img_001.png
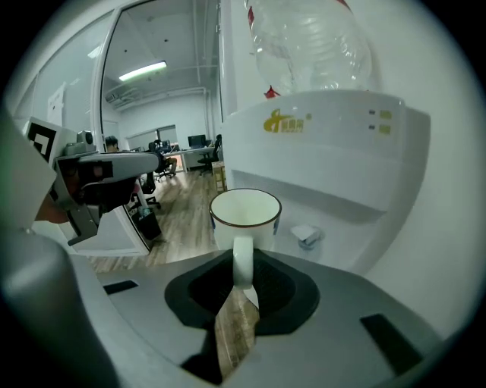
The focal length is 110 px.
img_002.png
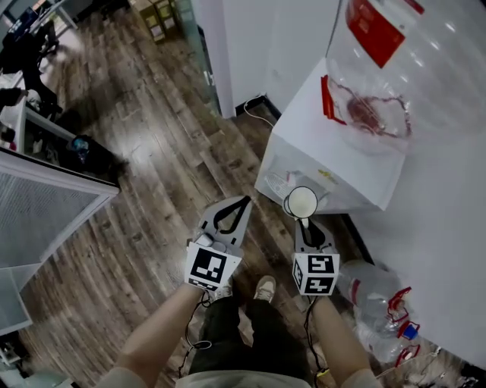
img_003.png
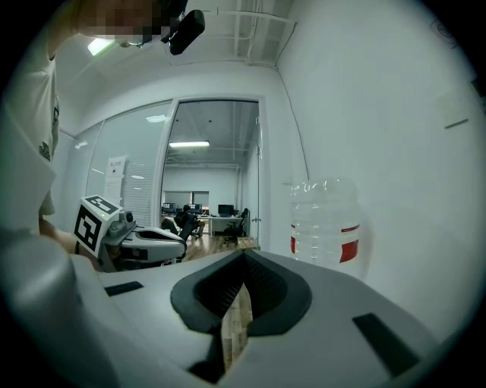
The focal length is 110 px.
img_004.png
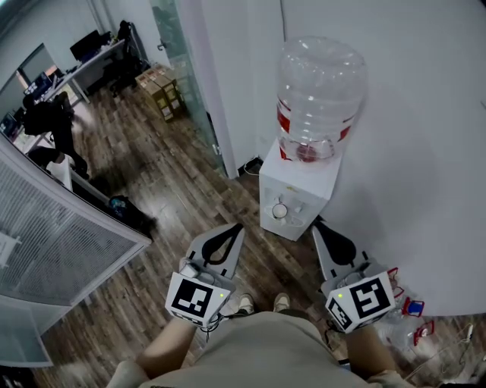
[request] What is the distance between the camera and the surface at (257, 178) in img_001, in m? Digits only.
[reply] 0.203
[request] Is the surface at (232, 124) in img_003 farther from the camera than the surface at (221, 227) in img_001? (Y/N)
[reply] Y
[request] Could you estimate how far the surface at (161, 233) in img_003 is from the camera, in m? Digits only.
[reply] 0.189
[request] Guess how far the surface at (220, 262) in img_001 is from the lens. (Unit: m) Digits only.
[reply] 0.078
